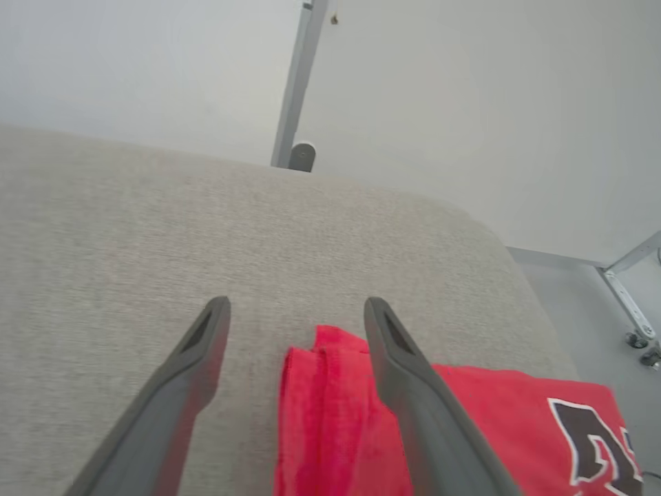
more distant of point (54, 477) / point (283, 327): point (283, 327)
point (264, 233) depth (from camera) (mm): 262
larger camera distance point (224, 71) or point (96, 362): point (224, 71)
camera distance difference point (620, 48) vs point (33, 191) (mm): 333
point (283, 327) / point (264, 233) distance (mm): 86
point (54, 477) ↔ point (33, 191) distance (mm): 195
